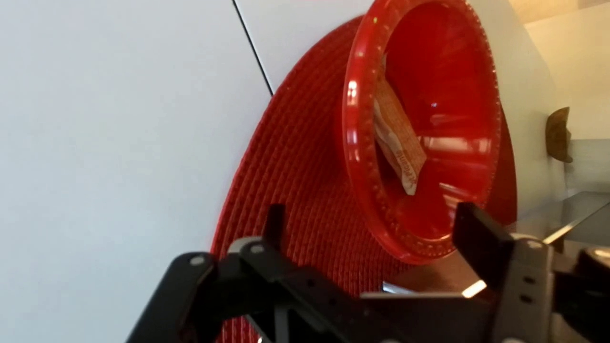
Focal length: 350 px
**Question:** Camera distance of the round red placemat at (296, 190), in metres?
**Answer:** The depth is 0.175 metres.

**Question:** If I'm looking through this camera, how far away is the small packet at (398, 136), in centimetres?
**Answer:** 20.5 centimetres or so.

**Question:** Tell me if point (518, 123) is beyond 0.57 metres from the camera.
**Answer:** no

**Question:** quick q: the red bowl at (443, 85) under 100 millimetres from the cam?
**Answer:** no

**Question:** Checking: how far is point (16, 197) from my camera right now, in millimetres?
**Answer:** I'd say 109 millimetres.

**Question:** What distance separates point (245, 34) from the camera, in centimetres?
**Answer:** Approximately 15.5 centimetres.

